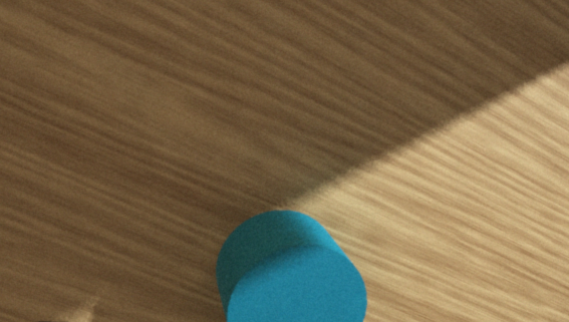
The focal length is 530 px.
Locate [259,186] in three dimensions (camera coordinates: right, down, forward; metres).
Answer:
(-0.007, 0.007, 0.144)

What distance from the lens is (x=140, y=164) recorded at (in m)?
0.14

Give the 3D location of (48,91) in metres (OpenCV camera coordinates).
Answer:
(-0.057, -0.017, 0.125)

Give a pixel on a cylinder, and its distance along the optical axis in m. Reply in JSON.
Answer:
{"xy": [288, 292], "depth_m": 0.128}

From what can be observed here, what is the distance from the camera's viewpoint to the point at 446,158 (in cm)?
15.6

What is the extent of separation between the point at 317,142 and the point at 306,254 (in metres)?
0.03

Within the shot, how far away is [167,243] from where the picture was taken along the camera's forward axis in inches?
5.61

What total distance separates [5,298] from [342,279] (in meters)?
0.09

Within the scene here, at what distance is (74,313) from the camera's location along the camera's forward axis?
0.14 metres

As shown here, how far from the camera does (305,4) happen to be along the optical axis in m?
0.13

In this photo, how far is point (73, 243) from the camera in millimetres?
136

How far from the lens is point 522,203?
0.547ft

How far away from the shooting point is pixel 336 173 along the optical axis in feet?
0.49
